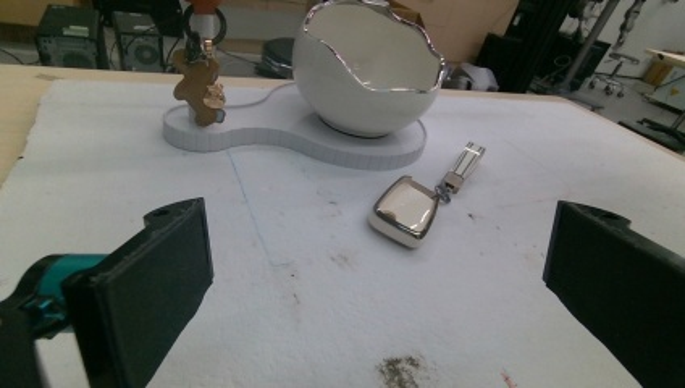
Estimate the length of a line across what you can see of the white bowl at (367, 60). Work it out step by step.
Real size: about 12.3 cm
Edge pixels: (302, 25), (424, 110)
Size in the image = sqrt((424 - 302)^2 + (110 - 25)^2) = 149 px
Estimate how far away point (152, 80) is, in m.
0.406
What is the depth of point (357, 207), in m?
0.261
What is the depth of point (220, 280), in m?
0.186
